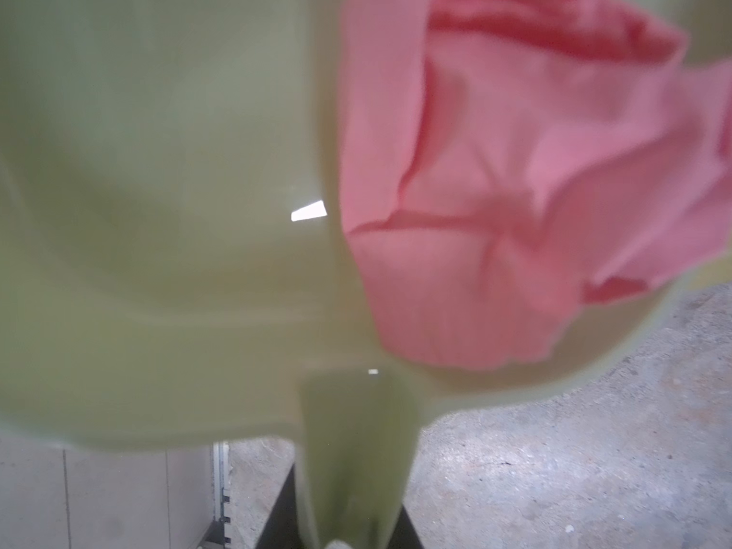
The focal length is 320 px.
The estimated depth of the surface at 645,533 from the camera is 34.8 cm.
Of the surface at 273,450 and the surface at 623,360, the camera is farther from the surface at 273,450.
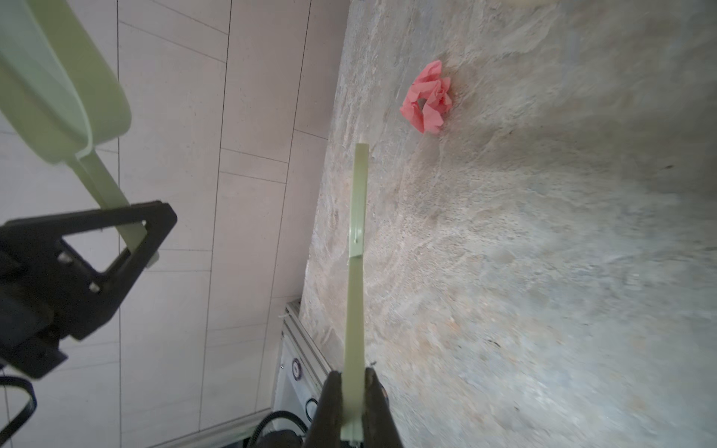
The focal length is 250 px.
The estimated depth of the surface at 579,77 from the camera is 17.2 cm.
Of the surface at 357,274 and the surface at 310,359, the camera is farther from the surface at 310,359.
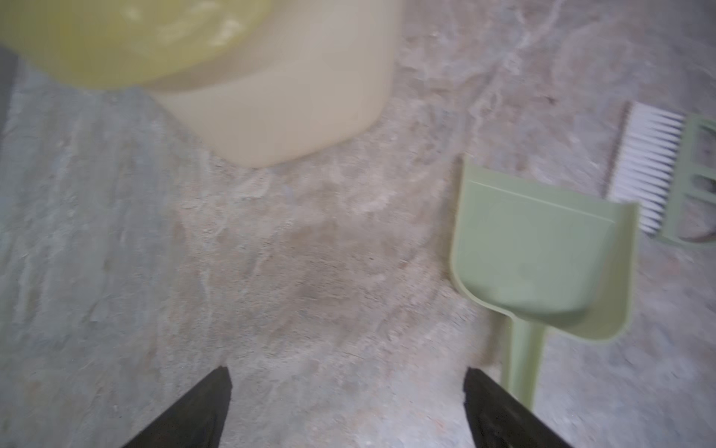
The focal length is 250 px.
The estimated depth of the surface at 640,285 from the camera is 19.0 cm.
Of the surface at 286,406 and the surface at 136,104, the camera is farther from the surface at 136,104.
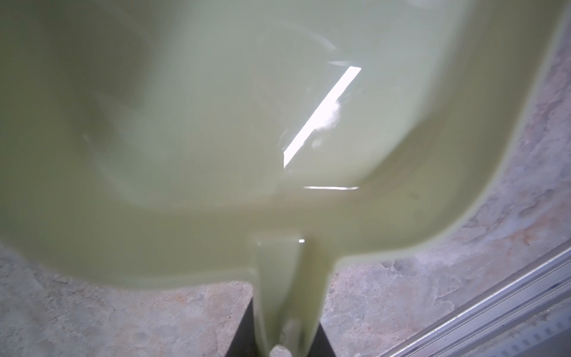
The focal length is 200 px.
The estimated depth of the surface at 476,344 from the camera is 20.7 cm.
Of the surface at 407,338 and the surface at 505,192, the camera is farther from the surface at 407,338.
